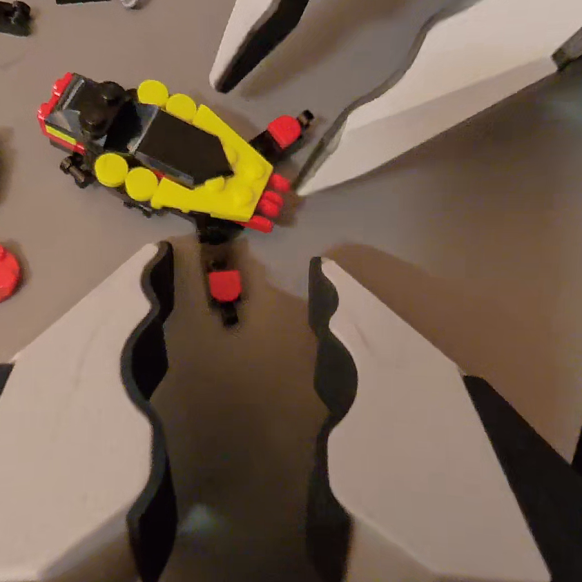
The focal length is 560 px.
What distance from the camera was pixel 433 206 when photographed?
18.1 centimetres

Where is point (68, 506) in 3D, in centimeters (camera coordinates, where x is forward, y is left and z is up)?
(6.8, 2.9, -2.8)

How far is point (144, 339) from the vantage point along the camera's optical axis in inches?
3.95

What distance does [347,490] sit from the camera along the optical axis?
0.073 metres

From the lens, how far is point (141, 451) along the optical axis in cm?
7.6

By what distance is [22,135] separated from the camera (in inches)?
5.97

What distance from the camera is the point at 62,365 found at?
0.300 feet

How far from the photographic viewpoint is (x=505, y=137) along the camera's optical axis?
19.7 centimetres

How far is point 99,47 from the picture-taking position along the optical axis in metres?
0.165

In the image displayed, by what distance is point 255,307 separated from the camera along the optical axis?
15.6cm
